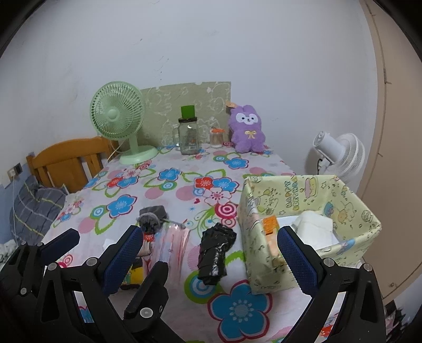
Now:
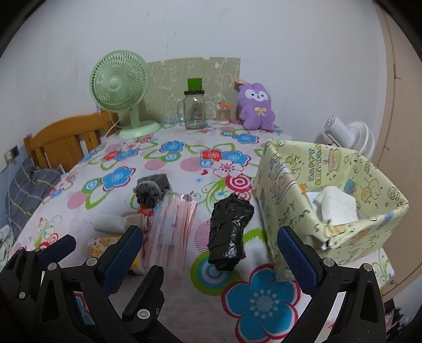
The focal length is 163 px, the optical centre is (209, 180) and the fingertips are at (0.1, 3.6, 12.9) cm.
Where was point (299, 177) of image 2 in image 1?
[277, 206]
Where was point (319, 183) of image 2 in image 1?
[297, 208]
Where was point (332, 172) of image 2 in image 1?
[310, 198]
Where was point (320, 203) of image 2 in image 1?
[297, 226]
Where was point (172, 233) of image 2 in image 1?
[169, 256]
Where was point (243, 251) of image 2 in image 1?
[225, 270]
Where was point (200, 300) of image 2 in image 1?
[191, 307]
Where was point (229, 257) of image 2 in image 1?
[212, 275]
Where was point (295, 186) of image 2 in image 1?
[258, 225]
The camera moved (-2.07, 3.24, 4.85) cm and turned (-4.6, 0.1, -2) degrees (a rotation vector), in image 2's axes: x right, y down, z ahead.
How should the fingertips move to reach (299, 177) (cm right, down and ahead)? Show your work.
In image 1: (277, 206)
Lens distortion: too large to triangulate
Depth by eye ≈ 23.0 cm
Right of the camera ≈ 14.3 cm
Down from the camera ≈ -0.5 cm
Offset = (right, down, depth) - fingertips = (14.3, -0.5, 23.0) - (0.1, 3.6, 12.9) = (14.2, -4.1, 10.1) cm
If I closed now, would that point be between the fingertips? no
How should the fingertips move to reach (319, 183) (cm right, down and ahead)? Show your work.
In image 1: (297, 208)
Lens distortion: too large to triangulate
Depth by eye ≈ 23.3 cm
Right of the camera ≈ 18.8 cm
Down from the camera ≈ 0.4 cm
Offset = (right, down, depth) - fingertips = (18.8, 0.4, 23.3) - (0.1, 3.6, 12.9) = (18.7, -3.2, 10.4) cm
If I closed now, would that point be between the fingertips? no
